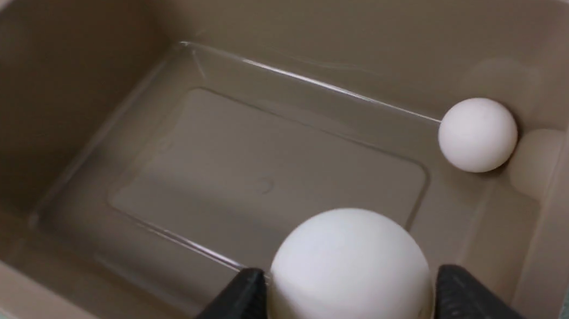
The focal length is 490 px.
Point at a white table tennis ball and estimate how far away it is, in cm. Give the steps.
Position in the image: (352, 283)
Edges: (271, 285), (432, 285)
Size in pixels = 432 − 271 = 161 px
Real size ≈ 3.5 cm
Depth = focal length × real size / size in pixels = 490 × 3.5 / 161 = 10.7 cm
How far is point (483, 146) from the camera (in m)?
0.244
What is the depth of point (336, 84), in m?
0.311
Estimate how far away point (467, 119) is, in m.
0.247
